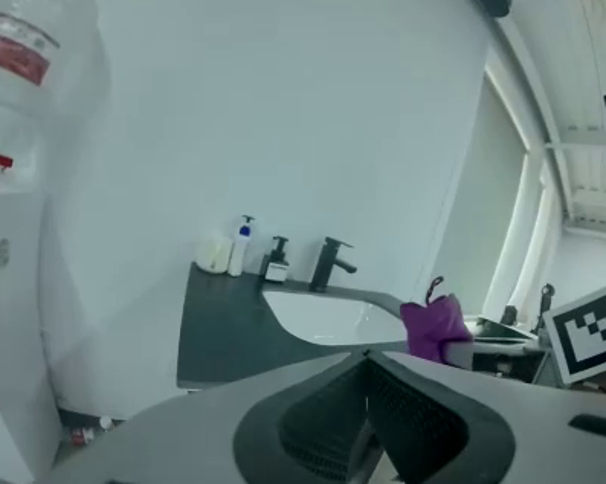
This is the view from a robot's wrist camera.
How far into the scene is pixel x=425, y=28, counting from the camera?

Its depth is about 768 millimetres.

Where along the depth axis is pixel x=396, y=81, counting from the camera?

Depth: 785 millimetres.

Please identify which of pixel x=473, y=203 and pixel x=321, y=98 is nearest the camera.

I'd say pixel x=321, y=98.

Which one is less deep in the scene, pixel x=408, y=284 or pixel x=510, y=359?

Pixel x=510, y=359 is the nearer one.

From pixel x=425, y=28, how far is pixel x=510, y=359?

Just about 1380 millimetres.

